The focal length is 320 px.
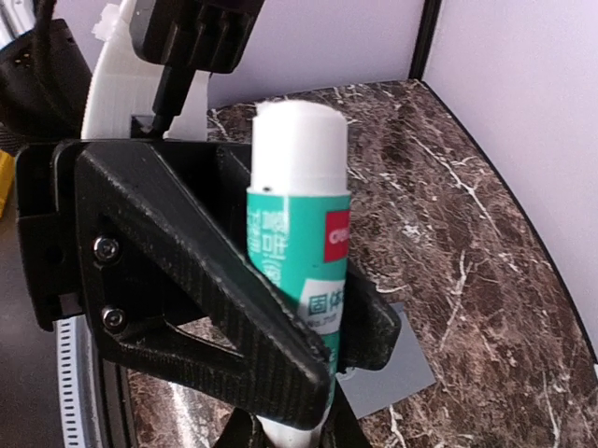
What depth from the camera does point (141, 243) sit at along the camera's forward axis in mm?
63

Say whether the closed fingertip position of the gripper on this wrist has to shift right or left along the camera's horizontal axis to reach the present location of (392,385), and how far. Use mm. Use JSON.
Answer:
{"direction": "right", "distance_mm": 131}

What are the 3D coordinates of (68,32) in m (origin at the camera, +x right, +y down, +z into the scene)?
(-0.110, -0.096, 0.113)

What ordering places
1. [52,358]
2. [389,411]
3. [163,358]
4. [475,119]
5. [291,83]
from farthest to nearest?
1. [291,83]
2. [475,119]
3. [52,358]
4. [389,411]
5. [163,358]

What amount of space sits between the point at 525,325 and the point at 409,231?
247 millimetres

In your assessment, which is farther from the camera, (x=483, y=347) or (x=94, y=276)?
(x=483, y=347)

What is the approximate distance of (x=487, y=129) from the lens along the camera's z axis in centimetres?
57.0

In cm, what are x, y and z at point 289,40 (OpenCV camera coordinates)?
(-0.2, -39.7, 61.3)

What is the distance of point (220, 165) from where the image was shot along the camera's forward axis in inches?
4.12

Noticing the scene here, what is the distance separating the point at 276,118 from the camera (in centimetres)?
5.2

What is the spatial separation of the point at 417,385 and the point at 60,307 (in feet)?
1.33

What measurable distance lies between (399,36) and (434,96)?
0.17 meters

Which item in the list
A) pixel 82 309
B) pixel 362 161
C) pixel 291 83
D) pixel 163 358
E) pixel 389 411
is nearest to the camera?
pixel 163 358

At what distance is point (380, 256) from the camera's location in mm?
462

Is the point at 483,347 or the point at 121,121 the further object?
the point at 483,347

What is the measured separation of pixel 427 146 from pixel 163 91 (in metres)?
0.59

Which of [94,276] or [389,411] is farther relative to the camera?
[389,411]

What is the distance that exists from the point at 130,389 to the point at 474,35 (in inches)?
34.77

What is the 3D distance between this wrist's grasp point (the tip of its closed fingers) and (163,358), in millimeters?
44

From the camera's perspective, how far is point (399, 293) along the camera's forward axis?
1.409ft

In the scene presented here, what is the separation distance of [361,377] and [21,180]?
1.313ft

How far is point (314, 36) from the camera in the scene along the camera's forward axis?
2.036 feet

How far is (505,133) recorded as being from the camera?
0.52 meters

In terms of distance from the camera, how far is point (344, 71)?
71.7cm

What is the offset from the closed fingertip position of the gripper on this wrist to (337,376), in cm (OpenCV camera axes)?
(6.0, 14.1, 27.9)

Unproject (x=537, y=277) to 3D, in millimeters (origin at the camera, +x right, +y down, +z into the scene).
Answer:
(421, 90, 428)

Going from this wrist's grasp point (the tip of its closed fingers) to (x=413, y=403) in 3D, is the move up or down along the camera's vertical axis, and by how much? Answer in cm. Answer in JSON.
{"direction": "down", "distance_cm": 17.8}
